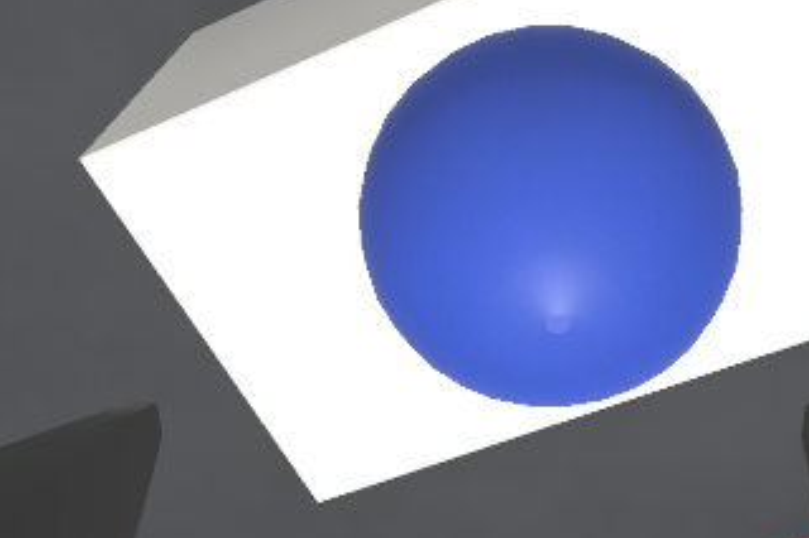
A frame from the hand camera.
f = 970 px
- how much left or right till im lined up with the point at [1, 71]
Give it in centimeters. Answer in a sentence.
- The left-right offset of the point at [1, 71] with respect to the end effector is 12.3 centimeters to the left.
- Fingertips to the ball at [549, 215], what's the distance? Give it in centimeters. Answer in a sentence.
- Measured from the fingertips, the ball at [549, 215] is 2.7 centimeters away.
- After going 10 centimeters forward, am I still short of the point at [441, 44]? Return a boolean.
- False
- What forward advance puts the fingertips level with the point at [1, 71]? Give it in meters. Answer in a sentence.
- The remaining forward travel before the fingers are even with the point at [1, 71] is 0.154 meters.
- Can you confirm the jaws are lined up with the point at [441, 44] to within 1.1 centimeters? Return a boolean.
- False
